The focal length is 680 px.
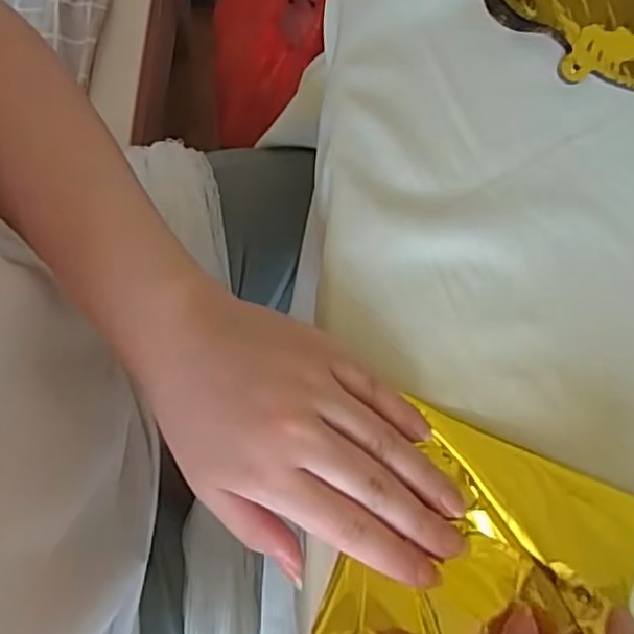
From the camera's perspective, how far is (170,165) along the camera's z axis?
0.570 m

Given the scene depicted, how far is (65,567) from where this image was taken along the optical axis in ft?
1.117

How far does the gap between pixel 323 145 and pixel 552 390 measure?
6.57 inches

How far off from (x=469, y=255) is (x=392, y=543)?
0.139 m

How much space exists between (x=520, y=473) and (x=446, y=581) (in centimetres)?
5.7

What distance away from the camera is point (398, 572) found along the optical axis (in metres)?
0.319

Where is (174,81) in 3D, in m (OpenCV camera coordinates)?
(-0.254, -0.418, 1.150)

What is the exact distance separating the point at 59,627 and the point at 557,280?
0.916ft

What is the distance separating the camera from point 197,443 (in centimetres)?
31.6

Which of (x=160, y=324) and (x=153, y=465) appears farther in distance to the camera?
(x=153, y=465)

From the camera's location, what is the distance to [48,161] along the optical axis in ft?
1.090

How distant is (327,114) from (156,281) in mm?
129

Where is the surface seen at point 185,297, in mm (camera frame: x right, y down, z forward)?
(-63, -12, 326)

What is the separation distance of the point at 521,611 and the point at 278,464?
0.390 feet

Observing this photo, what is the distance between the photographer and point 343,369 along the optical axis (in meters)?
0.322

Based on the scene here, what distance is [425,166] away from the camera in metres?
0.359

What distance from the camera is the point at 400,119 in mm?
361

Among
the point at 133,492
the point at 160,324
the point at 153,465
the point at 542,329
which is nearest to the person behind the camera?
the point at 160,324

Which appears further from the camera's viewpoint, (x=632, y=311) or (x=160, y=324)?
(x=632, y=311)

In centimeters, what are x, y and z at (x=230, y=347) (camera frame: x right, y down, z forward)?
(-4.0, 1.1, 31.6)

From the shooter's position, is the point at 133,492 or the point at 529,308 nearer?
the point at 529,308

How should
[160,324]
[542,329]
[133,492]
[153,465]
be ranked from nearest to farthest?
[160,324] < [542,329] < [133,492] < [153,465]

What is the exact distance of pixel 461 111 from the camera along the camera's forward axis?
0.365m
